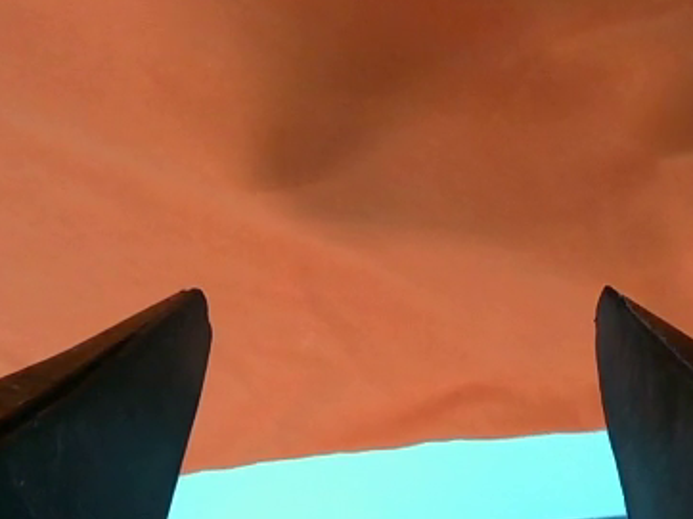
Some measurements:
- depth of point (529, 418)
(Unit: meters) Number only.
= 0.251
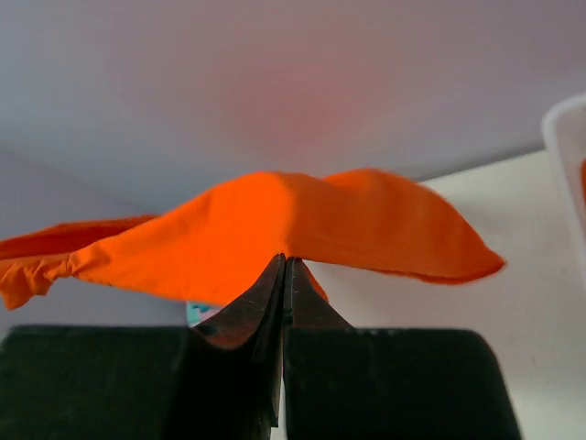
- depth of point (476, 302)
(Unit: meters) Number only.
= 0.562
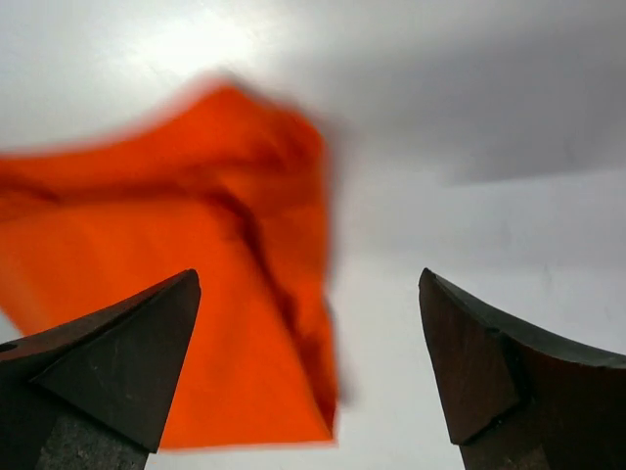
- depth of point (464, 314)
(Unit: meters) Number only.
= 0.100
